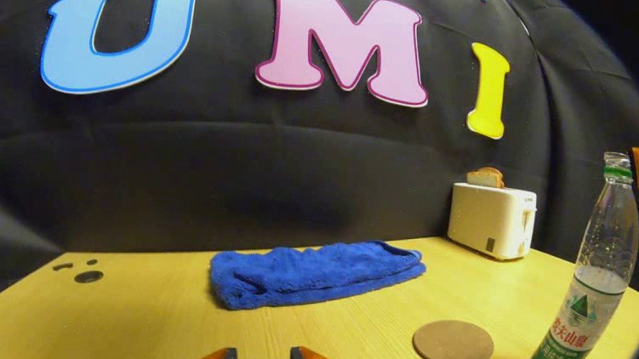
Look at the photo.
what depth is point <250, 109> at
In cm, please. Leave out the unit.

42

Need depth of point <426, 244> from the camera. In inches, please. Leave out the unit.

23

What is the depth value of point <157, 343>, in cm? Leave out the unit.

19

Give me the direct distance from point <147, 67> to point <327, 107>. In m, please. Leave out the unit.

0.30

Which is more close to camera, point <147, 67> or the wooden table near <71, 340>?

wooden table near <71, 340>

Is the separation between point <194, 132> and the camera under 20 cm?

no

